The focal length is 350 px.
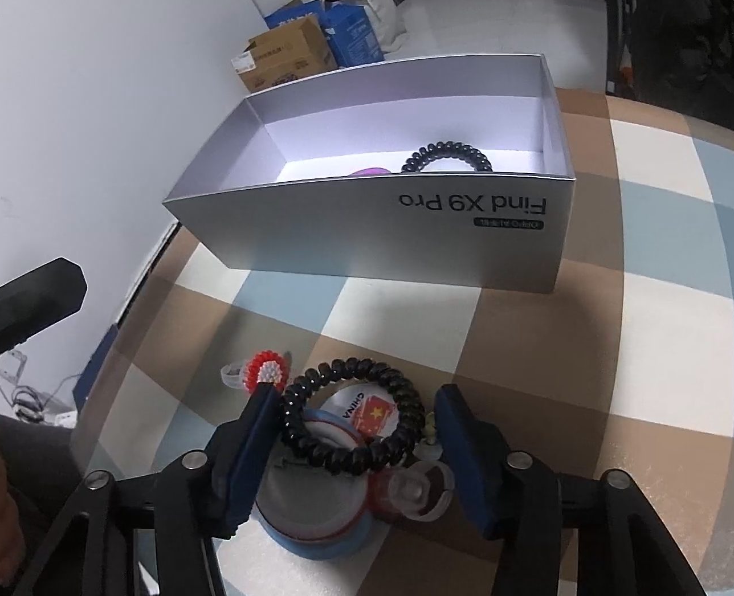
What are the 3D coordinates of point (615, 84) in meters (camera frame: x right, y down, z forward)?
(0.698, -0.596, 0.657)

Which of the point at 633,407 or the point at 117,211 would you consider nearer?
the point at 633,407

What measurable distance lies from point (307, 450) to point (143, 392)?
0.142m

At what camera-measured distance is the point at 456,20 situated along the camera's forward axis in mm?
1287

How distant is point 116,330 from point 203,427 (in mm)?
800

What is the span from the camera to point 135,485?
0.204ft

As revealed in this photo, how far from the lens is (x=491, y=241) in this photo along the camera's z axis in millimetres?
116

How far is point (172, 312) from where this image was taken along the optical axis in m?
0.203

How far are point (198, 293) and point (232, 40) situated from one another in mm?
1149

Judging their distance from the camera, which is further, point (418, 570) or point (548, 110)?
point (548, 110)

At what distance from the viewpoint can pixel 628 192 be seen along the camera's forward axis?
5.52 inches

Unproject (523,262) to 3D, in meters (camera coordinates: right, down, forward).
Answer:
(0.058, -0.013, 0.121)

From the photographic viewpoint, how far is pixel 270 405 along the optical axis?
0.330ft

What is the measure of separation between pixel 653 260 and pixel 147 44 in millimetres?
1150

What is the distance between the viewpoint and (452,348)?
0.446 feet

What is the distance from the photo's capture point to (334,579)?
10.1 centimetres
